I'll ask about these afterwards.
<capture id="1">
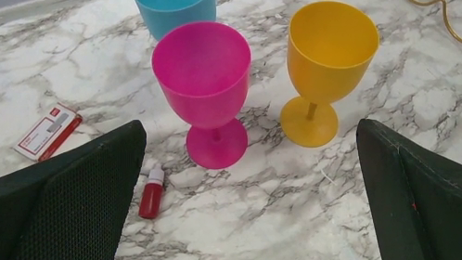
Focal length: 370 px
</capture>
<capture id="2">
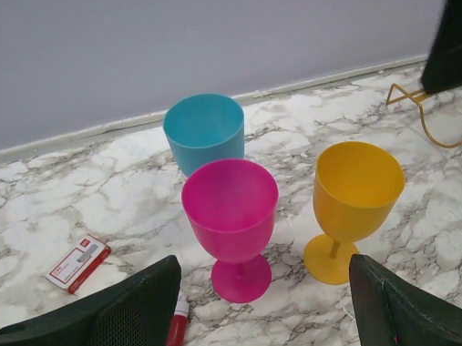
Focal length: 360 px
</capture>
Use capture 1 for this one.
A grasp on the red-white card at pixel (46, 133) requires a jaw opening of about 3.9 centimeters.
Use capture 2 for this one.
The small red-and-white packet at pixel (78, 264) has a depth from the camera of 43.1 centimeters.
